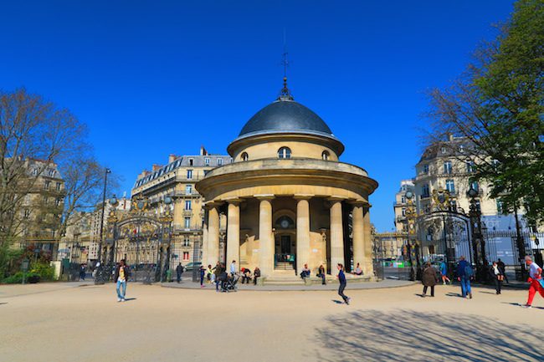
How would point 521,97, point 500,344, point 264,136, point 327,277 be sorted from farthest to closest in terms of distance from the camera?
point 264,136, point 327,277, point 521,97, point 500,344

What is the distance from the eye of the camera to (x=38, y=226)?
32.8m

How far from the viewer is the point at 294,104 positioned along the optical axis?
2933 centimetres

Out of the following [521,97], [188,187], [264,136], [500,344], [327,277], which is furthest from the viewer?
[188,187]

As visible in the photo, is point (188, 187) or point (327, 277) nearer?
point (327, 277)

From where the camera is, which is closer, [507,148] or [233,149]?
[507,148]

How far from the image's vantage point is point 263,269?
848 inches

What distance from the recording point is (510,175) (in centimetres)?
1767

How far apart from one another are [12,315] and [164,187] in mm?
54626

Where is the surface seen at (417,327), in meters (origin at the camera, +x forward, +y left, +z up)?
(8.87, -3.57, -3.60)

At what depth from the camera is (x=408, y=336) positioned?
7859 millimetres

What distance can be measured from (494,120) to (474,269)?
1178cm

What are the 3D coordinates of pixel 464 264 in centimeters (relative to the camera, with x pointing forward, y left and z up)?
(1570, -840, -364)

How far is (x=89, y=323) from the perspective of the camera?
9.73 m

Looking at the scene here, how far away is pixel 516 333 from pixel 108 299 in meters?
14.9

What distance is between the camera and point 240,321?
9.82m

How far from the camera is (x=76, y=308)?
12758 mm

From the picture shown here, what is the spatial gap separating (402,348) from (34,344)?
745 centimetres

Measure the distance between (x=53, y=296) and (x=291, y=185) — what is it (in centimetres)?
1400

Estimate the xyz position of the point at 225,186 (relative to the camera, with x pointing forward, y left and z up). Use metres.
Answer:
(23.98, 3.09, -0.33)

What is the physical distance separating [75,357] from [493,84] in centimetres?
2055

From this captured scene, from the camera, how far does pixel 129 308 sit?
42.0 feet
